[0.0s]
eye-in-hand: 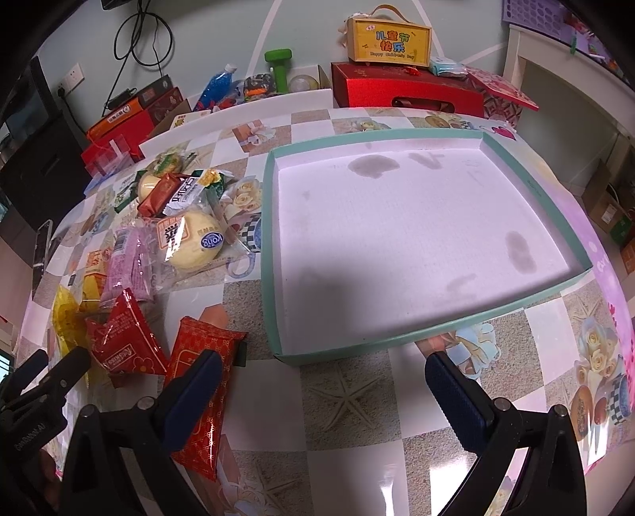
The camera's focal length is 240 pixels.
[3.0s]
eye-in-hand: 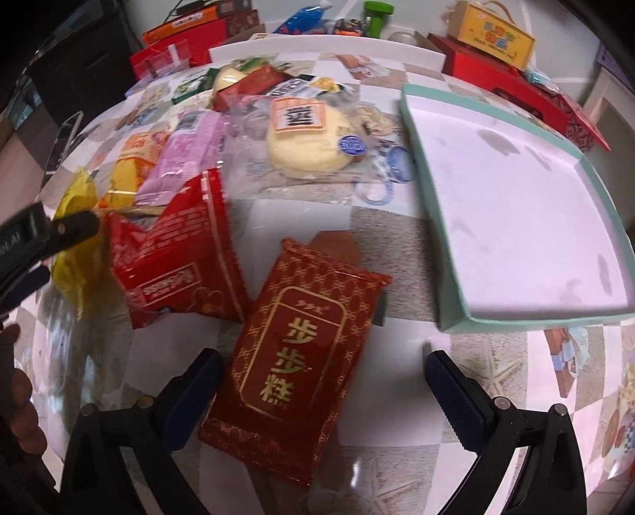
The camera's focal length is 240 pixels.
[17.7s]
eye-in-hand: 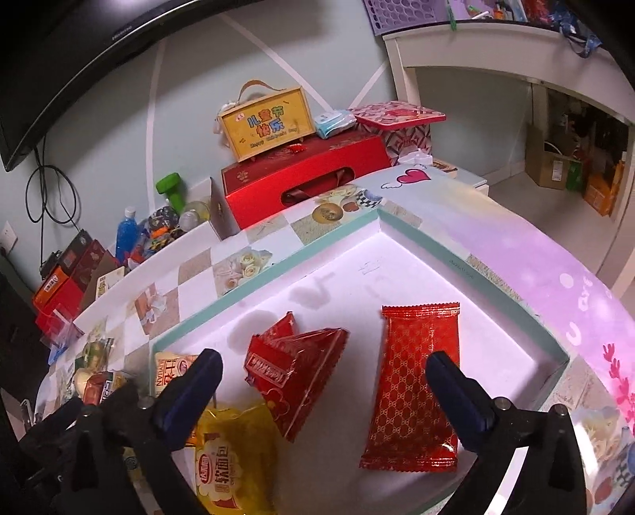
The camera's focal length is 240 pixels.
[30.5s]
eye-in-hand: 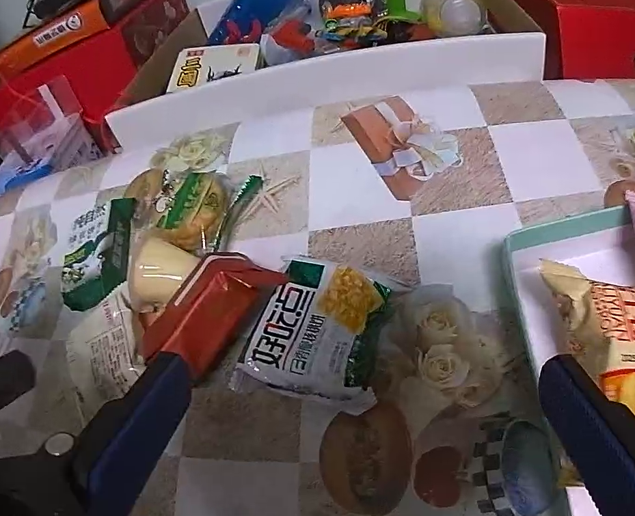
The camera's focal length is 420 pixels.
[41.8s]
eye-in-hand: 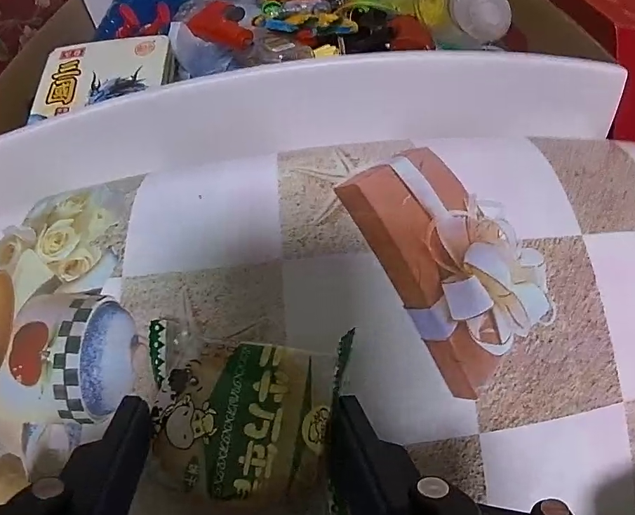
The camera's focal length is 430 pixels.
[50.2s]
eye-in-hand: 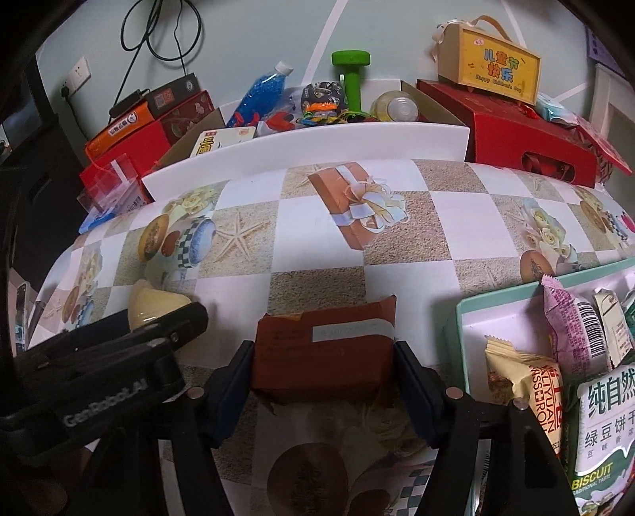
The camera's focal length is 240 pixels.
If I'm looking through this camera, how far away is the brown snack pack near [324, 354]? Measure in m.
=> 0.100
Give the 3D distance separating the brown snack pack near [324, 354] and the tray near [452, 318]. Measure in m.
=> 0.062
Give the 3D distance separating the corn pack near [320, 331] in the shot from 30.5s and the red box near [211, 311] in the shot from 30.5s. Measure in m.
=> 0.050
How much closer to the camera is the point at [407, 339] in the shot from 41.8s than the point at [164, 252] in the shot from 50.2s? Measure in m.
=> 0.049
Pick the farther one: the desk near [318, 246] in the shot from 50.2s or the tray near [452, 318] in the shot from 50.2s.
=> desk
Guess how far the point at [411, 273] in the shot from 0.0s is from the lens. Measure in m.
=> 0.177
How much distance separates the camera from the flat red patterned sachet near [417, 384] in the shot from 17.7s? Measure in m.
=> 0.136
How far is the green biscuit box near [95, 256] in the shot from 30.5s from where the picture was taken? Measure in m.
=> 0.242
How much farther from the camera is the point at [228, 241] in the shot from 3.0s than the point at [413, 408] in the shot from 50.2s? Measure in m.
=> 0.028
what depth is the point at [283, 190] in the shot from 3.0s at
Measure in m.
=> 0.147
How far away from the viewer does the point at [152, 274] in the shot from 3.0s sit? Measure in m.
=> 0.082
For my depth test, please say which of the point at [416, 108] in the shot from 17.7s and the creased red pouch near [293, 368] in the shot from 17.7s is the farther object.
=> point at [416, 108] in the shot from 17.7s
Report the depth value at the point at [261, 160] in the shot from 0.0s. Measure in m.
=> 0.283
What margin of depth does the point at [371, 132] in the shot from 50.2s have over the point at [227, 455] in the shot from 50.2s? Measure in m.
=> 0.107
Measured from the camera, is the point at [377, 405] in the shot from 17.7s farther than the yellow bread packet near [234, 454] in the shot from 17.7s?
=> yes
